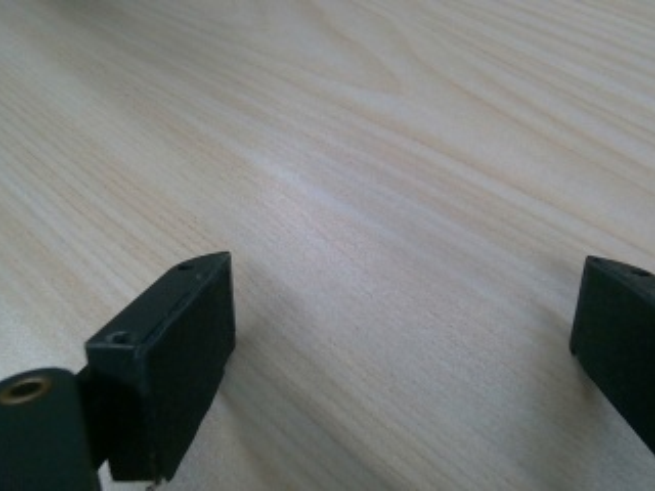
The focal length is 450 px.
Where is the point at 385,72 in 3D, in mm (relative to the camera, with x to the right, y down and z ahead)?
(20, -58, 147)

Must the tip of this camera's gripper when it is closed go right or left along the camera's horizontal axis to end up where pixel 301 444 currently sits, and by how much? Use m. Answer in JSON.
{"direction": "left", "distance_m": 0.022}

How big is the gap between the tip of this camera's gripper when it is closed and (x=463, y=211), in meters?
0.03

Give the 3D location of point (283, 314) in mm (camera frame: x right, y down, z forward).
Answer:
(-10, 16, 107)

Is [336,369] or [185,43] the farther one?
[185,43]

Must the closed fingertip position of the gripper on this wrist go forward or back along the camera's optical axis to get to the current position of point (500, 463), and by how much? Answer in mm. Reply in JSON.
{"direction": "back", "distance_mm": 23}

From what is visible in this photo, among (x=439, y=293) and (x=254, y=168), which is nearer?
(x=439, y=293)

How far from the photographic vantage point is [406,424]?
93 mm

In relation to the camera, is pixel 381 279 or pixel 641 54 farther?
pixel 641 54

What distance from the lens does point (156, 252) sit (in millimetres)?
117

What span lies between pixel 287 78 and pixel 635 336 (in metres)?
0.12

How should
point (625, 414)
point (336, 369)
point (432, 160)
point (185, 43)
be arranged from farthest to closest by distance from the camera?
point (185, 43) > point (432, 160) > point (336, 369) > point (625, 414)

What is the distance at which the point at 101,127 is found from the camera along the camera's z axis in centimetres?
14.0

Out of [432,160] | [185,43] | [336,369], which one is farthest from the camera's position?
[185,43]

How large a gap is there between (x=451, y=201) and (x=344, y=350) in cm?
5.0

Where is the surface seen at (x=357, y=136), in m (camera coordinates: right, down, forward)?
(0.009, -0.033, 0.134)

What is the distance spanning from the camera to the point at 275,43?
156mm

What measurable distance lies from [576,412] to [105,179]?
0.439 ft

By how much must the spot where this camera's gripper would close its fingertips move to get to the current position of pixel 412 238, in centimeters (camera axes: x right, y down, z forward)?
(0.5, -0.8, 0.4)

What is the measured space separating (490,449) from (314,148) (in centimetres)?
9.1

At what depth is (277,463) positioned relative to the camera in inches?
3.60

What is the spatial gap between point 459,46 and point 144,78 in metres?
0.11

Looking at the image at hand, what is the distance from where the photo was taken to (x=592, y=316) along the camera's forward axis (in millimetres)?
78

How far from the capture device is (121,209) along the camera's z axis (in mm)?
124

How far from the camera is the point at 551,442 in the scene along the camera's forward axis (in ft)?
0.29

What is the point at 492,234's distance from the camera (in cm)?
11.5

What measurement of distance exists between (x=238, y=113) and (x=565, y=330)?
0.11m
